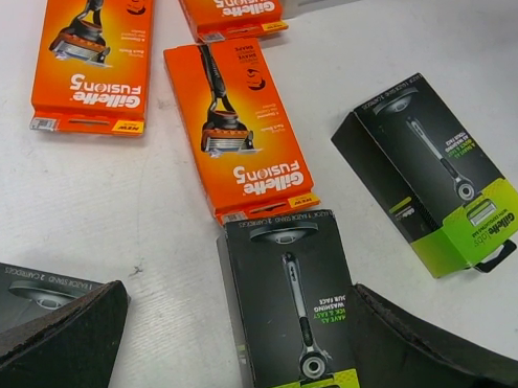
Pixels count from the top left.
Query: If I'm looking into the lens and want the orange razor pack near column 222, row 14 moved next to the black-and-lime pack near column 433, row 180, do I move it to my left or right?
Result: Left.
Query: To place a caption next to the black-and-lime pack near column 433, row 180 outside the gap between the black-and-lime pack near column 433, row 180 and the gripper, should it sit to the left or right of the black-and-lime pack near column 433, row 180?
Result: Right.
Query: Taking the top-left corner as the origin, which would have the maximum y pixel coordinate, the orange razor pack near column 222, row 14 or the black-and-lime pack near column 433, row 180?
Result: The black-and-lime pack.
